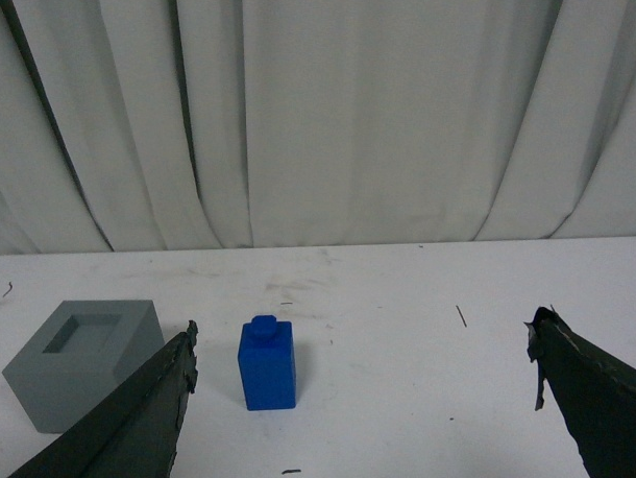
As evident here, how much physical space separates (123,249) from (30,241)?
0.136 meters

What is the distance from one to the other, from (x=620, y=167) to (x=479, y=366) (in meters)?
0.362

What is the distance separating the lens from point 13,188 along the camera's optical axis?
54.2cm

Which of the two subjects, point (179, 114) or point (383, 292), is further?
point (383, 292)

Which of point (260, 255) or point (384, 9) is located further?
point (260, 255)

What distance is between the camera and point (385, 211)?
1.945 feet

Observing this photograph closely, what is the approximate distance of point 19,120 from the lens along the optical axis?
0.484 m

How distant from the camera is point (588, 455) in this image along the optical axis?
0.083 metres

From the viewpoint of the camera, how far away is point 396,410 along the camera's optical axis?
381 mm

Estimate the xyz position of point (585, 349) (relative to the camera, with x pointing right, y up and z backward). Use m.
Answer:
(0.055, -0.022, -0.084)

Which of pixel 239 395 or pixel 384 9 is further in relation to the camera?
pixel 384 9

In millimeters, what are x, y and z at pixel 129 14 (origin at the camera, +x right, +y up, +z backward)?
(-194, 232, -422)

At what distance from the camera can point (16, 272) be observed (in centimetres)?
59.3

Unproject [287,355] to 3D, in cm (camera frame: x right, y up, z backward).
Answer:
(-2.6, -9.8, -35.0)

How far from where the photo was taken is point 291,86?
0.477m

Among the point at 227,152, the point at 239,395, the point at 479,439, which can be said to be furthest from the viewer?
the point at 227,152

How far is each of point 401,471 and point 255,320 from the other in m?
0.170

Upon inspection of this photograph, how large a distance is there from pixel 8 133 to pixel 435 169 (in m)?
0.534

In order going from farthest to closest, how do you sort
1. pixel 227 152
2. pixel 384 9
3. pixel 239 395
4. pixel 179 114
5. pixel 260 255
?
pixel 260 255, pixel 227 152, pixel 179 114, pixel 384 9, pixel 239 395

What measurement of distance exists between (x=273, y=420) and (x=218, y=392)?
6.5 centimetres

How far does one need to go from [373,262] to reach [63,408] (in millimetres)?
403

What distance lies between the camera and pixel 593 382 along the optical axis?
8.0 centimetres

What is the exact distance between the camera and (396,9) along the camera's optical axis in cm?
44.3
